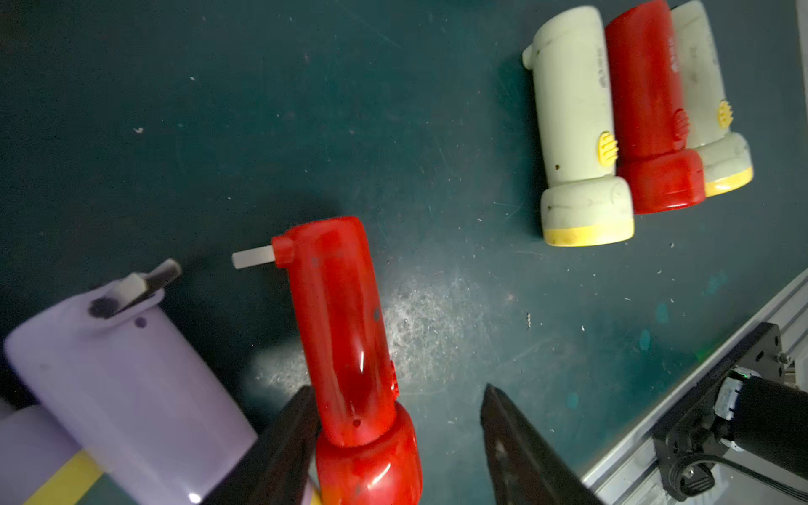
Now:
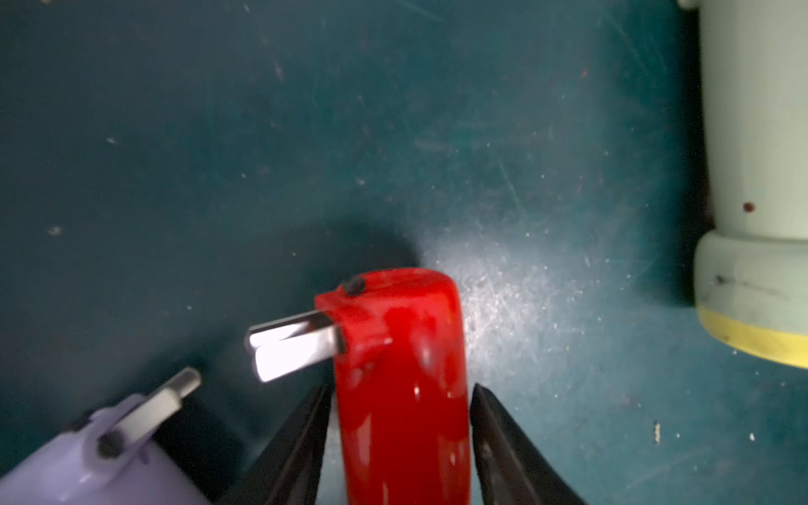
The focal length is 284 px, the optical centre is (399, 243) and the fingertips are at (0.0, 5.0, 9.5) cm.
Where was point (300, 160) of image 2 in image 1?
[314, 112]
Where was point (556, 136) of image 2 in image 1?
[464, 124]
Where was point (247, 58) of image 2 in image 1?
[287, 47]
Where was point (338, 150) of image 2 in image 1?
[339, 110]
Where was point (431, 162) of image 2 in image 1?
[394, 127]
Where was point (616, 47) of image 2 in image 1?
[494, 82]
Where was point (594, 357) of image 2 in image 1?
[490, 264]
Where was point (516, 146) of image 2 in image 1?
[442, 126]
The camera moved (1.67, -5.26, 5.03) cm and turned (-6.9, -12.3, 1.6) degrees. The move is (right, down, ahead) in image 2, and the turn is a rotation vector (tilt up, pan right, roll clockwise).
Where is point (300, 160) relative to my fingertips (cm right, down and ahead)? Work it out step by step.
In image 1: (314, 112)
Lens distortion: small, but non-square pixels can throw off triangulation
Depth by eye: about 8.7 cm
Right of the camera: about -3.0 cm
Down from the camera: about -2.4 cm
Offset = (right, down, depth) - fingertips = (-3.0, -2.4, 8.7) - (0.0, 5.0, 9.5) = (-3.0, -7.4, -0.8) cm
Between the fingers? no
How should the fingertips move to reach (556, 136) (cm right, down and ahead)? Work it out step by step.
In image 1: (464, 124)
Lens distortion: small, but non-square pixels can throw off triangulation
Depth by eye: about 9.7 cm
Right of the camera: about 5.4 cm
Down from the camera: about -3.4 cm
Offset = (right, down, depth) - fingertips = (5.4, -3.4, 9.7) - (0.0, 5.0, 9.5) = (5.4, -8.4, 0.2) cm
Between the fingers? no
